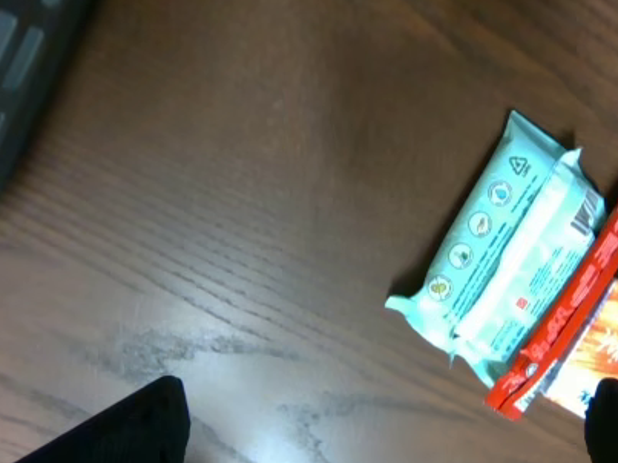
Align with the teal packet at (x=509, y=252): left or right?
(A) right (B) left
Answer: A
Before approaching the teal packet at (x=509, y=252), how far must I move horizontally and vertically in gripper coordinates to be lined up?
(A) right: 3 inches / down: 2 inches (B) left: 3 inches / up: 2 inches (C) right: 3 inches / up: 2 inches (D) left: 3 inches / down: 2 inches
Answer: A
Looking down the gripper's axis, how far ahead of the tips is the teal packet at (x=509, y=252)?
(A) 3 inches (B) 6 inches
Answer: B
